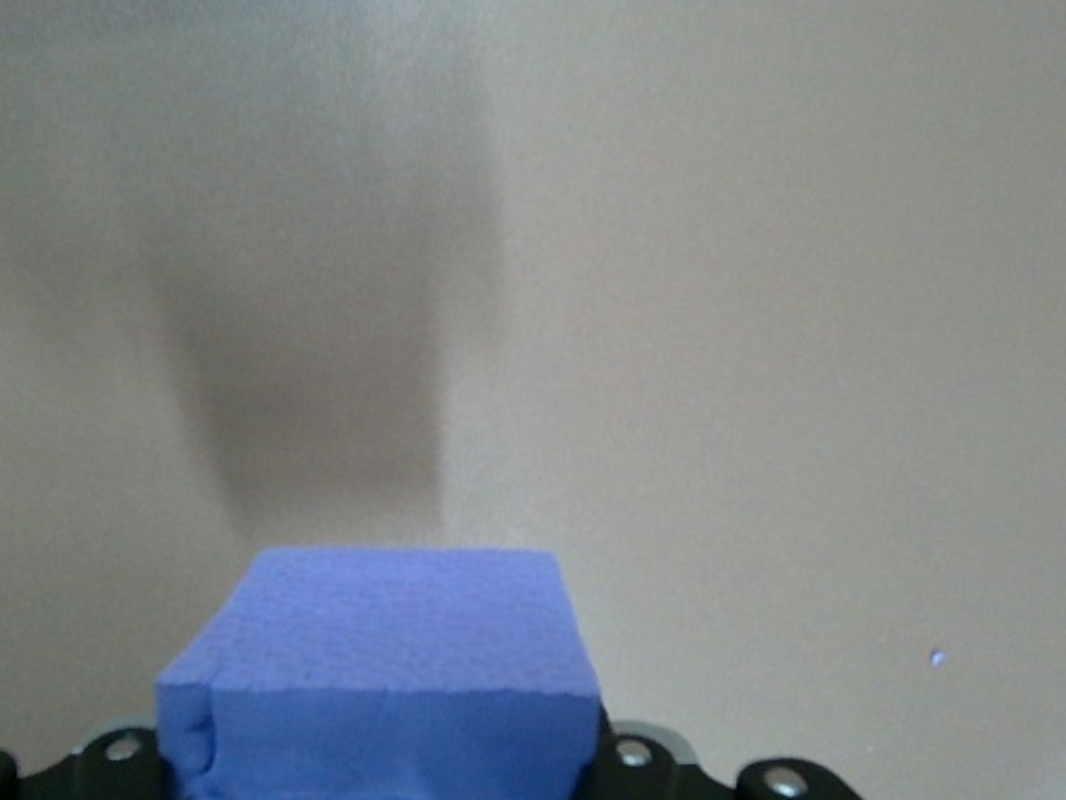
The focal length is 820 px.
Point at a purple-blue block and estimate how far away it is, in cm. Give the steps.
Pixel: (376, 723)
Opposite edges: (158, 719), (597, 719)
Size in the image = 597 − 158 = 439 px
Actual size ≈ 5.9 cm
Depth = focal length × actual size / size in the image = 820 × 5.9 / 439 = 11.0 cm
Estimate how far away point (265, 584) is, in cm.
14.4
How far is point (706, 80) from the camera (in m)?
0.235
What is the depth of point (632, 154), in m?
0.236
